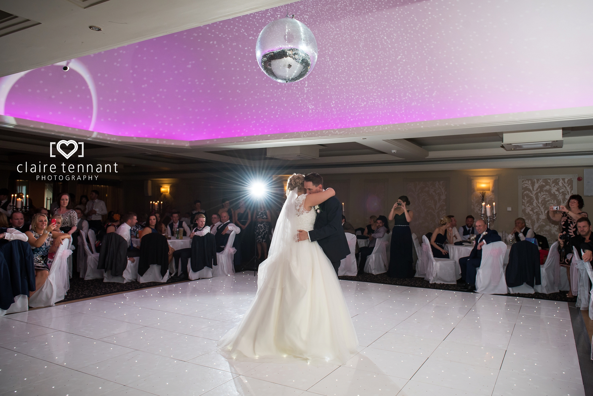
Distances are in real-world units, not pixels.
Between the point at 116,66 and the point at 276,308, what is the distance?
4.97 metres

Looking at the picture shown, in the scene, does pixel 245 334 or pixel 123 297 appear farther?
pixel 123 297

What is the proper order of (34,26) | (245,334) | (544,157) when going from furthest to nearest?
(544,157), (245,334), (34,26)

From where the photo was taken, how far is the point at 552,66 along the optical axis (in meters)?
4.75

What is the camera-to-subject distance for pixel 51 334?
147 inches

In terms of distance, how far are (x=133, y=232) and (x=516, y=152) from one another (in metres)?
8.12

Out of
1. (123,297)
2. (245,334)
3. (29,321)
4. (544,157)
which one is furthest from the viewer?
(544,157)

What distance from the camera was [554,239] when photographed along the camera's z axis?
367 inches

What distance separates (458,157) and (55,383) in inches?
354

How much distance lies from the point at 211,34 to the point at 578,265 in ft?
19.8

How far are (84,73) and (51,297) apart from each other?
3.35m

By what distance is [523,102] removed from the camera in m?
5.21

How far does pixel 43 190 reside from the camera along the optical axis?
46.3ft

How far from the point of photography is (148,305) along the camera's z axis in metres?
5.01

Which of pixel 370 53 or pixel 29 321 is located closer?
pixel 29 321

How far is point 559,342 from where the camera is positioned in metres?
3.75

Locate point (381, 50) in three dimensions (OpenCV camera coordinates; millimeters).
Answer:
(1179, -2037, 5453)

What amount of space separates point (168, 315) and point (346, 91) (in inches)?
159

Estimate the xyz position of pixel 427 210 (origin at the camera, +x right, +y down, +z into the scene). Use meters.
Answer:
(3.49, 0.34, 10.55)

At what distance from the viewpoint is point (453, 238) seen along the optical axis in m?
7.80

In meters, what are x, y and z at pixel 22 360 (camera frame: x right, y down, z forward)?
(-2.14, 1.26, 3.08)

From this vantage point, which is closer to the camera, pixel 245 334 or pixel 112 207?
pixel 245 334

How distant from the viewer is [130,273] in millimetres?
6527
